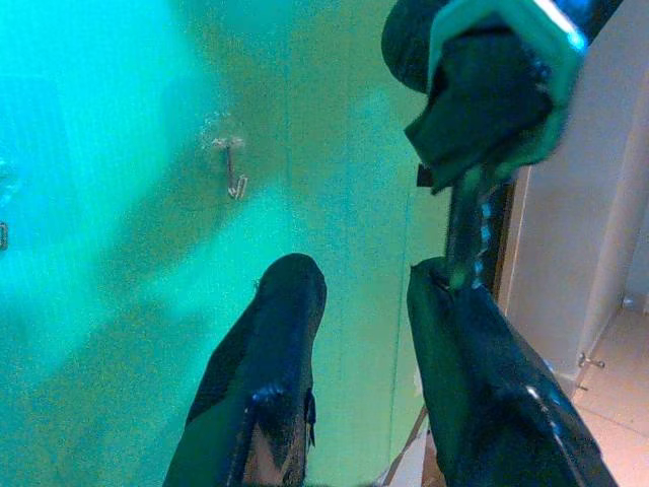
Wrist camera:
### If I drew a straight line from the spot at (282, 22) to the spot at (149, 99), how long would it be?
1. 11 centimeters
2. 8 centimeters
2.

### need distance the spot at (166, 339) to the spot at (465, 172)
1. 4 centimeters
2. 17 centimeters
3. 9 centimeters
2.

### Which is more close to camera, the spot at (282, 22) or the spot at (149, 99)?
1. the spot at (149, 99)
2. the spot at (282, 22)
1.

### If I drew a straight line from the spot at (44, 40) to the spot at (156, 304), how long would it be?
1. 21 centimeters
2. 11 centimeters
2.

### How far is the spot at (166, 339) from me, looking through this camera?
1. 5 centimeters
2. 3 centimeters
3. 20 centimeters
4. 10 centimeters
3.

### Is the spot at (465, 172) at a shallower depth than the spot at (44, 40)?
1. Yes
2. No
1.

